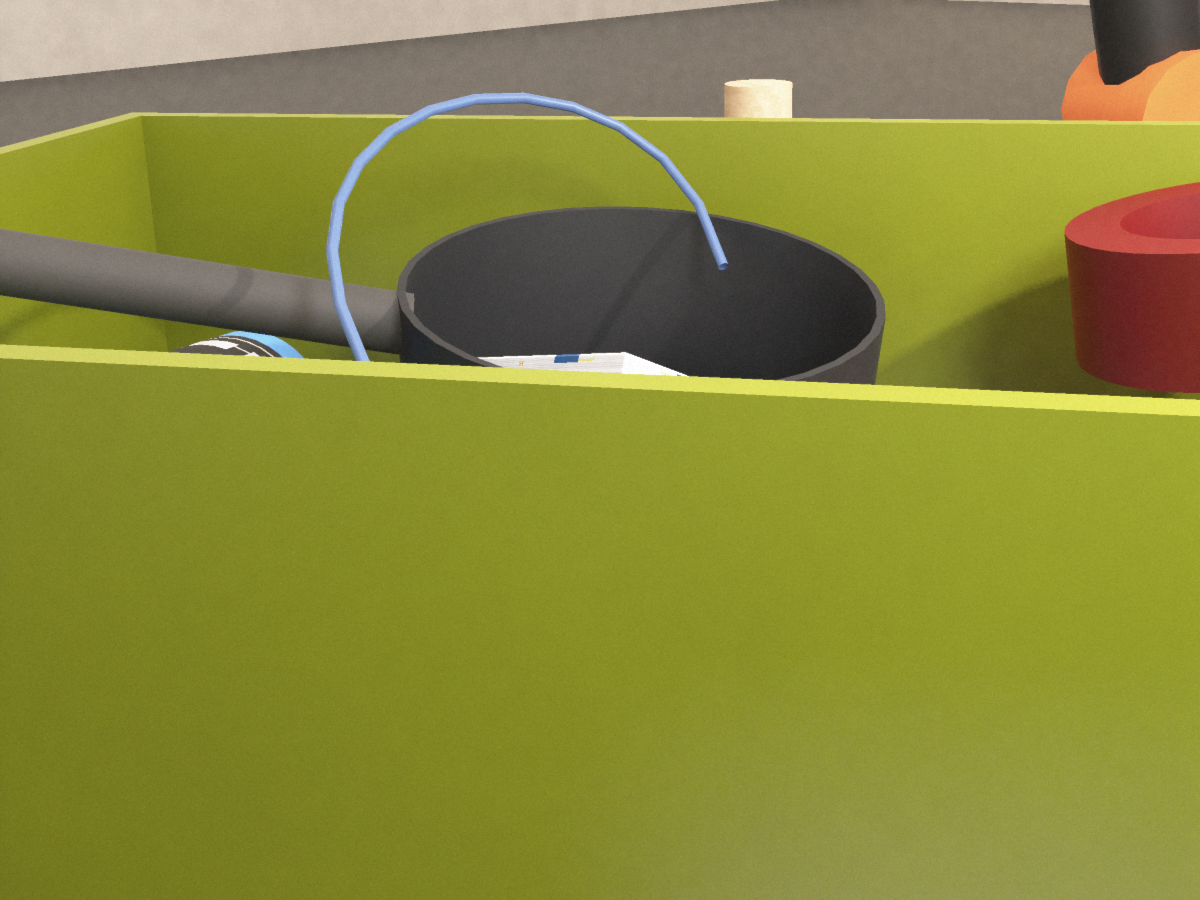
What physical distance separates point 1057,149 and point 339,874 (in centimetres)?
43.7

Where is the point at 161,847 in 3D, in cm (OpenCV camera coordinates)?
(-10.7, 9.7, 40.3)

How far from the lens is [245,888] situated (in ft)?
1.316

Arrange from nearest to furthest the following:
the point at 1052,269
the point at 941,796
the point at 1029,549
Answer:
the point at 1029,549, the point at 941,796, the point at 1052,269

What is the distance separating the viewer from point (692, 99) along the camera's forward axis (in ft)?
8.301

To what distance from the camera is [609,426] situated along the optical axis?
33.9 centimetres

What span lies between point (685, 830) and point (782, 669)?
47mm

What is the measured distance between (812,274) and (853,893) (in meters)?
0.313

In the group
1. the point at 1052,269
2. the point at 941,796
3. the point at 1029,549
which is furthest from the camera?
the point at 1052,269

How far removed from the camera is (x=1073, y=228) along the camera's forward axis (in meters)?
0.600

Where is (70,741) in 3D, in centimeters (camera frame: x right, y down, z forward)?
(-12.8, 7.0, 40.0)

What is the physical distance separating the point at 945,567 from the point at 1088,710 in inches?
1.63

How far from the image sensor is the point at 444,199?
74.5 centimetres

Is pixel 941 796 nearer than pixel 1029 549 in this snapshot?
No

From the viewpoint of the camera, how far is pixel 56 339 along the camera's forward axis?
2.332ft

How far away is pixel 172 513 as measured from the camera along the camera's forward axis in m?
0.371

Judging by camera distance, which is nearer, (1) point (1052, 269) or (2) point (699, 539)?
(2) point (699, 539)

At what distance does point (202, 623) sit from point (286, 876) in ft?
0.220

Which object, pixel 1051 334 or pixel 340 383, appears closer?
pixel 340 383

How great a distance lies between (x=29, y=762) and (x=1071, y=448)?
0.258 meters

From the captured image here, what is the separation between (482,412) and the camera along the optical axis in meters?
0.345

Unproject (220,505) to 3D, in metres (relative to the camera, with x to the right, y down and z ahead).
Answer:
(-0.084, 0.012, 0.368)

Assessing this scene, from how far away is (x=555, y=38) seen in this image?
3.587 meters
